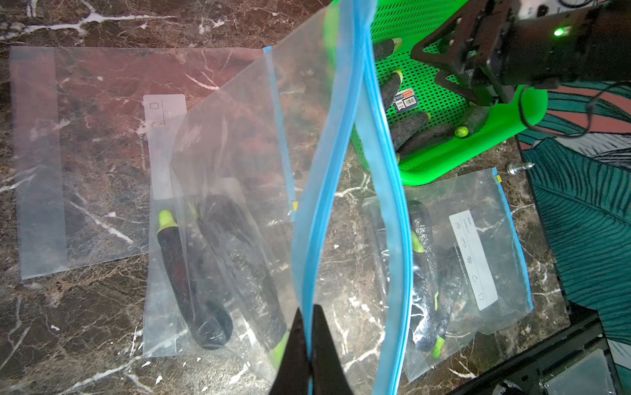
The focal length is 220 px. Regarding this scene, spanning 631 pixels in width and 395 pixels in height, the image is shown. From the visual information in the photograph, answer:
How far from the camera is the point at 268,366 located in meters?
0.295

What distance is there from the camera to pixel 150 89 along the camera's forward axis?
310mm

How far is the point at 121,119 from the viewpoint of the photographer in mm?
295

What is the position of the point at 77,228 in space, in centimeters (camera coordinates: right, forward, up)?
(-28.0, 26.5, -4.2)

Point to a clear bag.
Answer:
(239, 154)

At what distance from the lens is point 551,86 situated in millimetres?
208

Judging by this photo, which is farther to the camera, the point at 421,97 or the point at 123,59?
the point at 421,97

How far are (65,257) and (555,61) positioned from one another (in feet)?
1.761

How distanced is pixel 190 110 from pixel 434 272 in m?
0.431

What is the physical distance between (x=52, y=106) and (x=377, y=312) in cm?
51.7

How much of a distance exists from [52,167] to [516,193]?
2.549 feet

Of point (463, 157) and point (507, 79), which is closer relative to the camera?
point (507, 79)

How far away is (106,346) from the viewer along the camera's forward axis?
0.257m

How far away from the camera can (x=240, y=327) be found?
289mm

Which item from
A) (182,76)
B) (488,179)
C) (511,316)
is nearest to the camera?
(182,76)

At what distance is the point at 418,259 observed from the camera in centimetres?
33.3

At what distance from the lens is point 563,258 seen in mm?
505

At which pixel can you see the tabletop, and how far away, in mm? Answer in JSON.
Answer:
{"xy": [84, 324], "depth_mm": 254}

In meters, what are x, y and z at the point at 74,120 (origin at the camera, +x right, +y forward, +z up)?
(-0.299, 0.281, 0.084)
